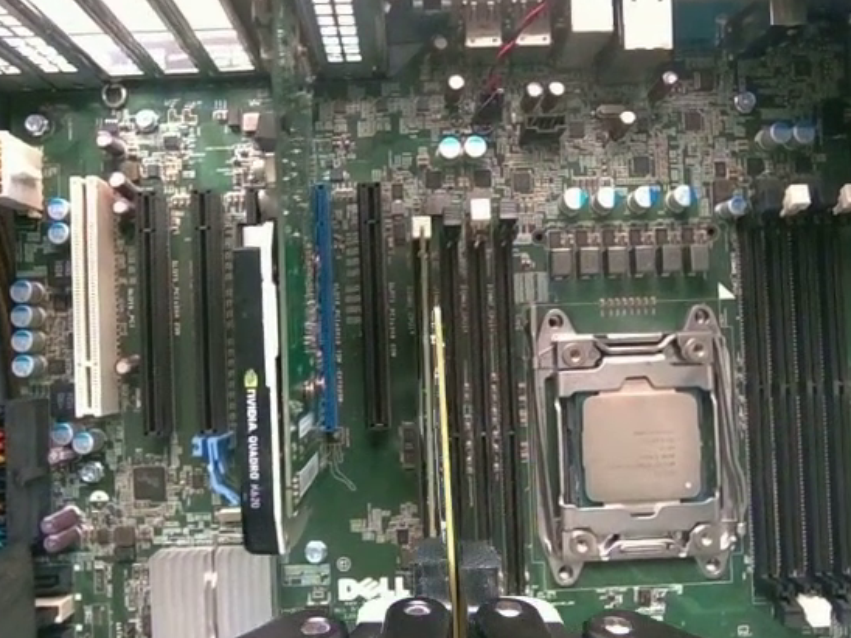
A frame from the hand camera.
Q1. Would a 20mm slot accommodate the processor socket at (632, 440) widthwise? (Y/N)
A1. N

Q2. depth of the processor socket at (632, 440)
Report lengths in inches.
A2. That's 8.9in.

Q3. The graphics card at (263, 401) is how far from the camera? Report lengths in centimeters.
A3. Close to 16.2cm.

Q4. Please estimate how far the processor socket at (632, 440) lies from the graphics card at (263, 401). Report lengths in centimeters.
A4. It comes to 13.8cm.

